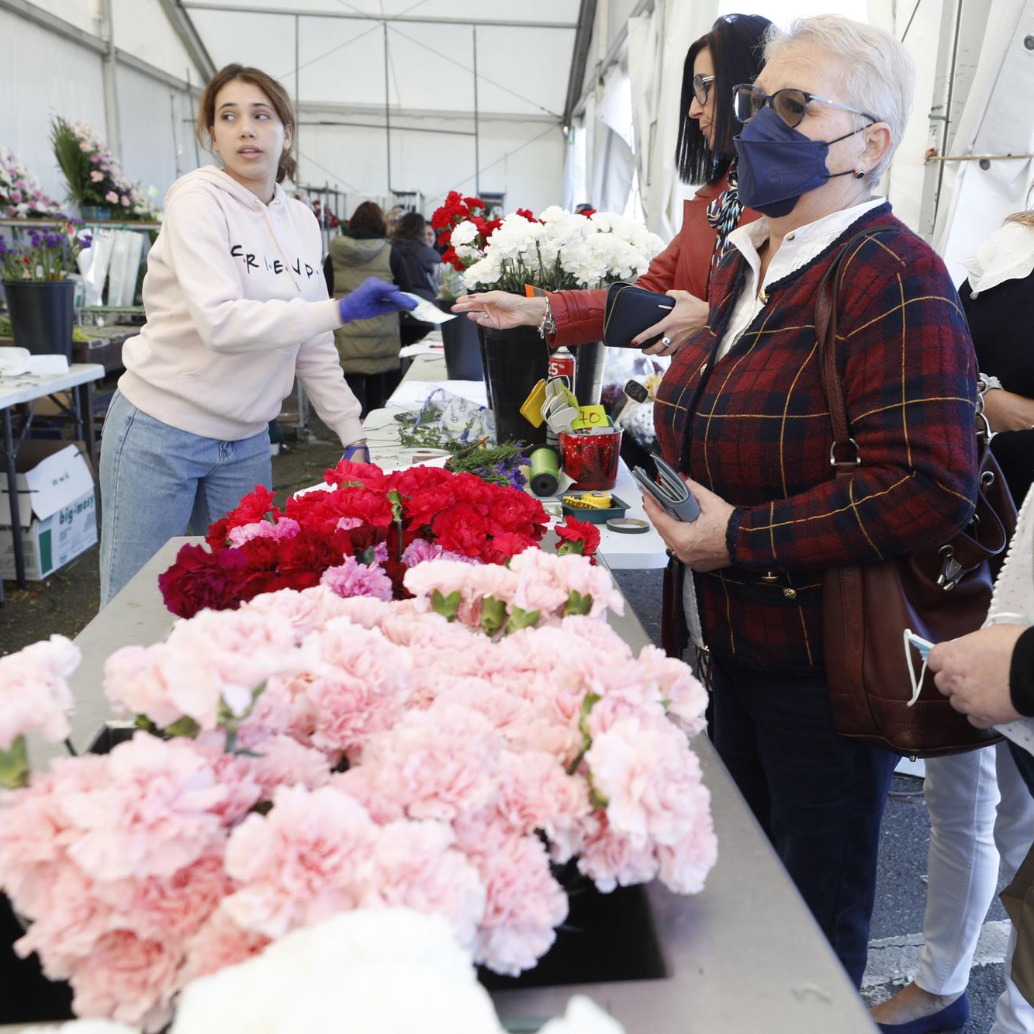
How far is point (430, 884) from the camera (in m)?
0.54
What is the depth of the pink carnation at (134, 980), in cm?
57.4
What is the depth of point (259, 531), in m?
1.25
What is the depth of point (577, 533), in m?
1.27
